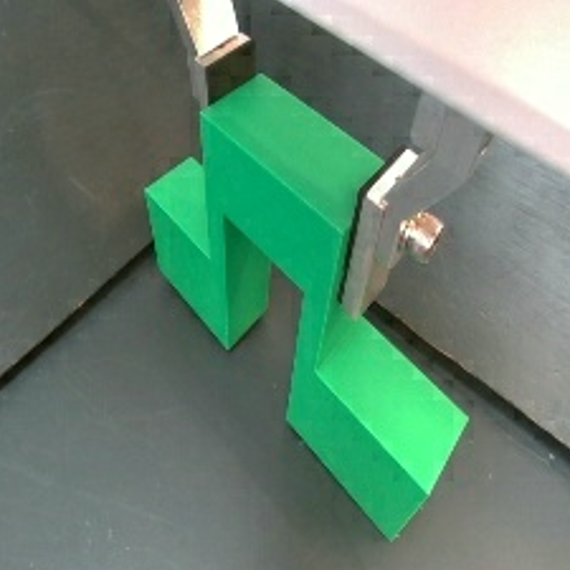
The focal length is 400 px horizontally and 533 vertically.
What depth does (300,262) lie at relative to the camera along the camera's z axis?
14.0cm

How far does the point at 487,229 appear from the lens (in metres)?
0.204

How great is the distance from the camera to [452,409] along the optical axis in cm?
16.1

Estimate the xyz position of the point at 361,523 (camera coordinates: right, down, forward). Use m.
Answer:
(0.033, 0.078, 0.172)

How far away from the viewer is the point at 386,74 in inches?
9.01

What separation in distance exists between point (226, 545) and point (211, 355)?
2.90 inches

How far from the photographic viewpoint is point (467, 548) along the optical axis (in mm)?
169

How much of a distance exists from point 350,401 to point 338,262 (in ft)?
0.169

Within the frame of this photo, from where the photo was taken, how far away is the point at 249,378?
8.05 inches

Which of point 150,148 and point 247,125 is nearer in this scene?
point 247,125

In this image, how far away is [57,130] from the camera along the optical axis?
0.685ft

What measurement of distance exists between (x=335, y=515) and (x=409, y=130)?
0.155 m

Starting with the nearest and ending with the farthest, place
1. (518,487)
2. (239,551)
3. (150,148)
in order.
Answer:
(239,551) → (518,487) → (150,148)

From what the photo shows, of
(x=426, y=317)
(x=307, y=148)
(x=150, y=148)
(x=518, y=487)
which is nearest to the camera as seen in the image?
(x=307, y=148)

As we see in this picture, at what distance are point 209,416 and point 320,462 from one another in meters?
0.056

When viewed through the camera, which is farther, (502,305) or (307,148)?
(502,305)

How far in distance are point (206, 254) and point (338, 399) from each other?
0.081 meters

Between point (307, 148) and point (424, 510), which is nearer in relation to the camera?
point (307, 148)

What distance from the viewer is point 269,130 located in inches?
5.61

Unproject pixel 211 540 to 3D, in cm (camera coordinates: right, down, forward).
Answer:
(-3.1, 8.1, 16.3)

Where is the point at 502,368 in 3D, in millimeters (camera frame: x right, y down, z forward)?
(105, 31, 196)

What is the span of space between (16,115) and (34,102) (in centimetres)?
1.0

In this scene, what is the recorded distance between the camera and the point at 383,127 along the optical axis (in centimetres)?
22.7
